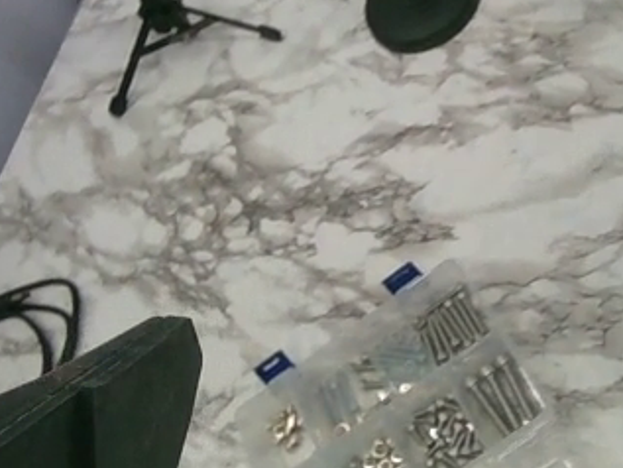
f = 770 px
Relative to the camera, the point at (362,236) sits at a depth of 628 mm.
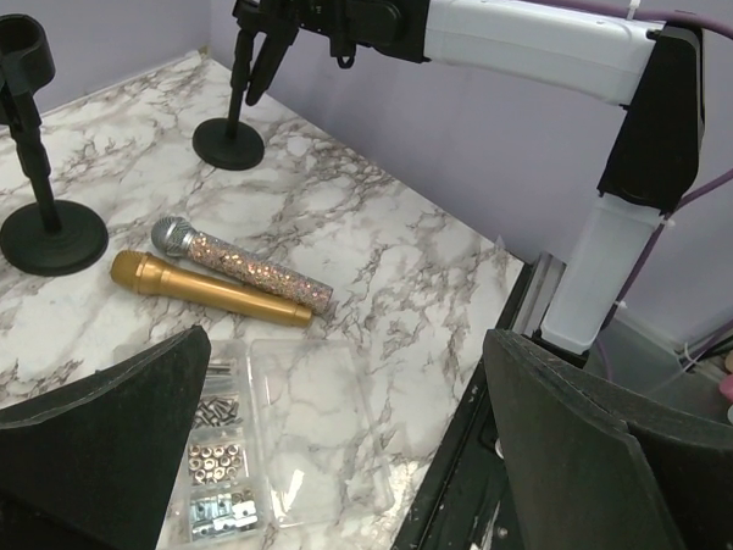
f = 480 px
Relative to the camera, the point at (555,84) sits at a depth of 389 mm.
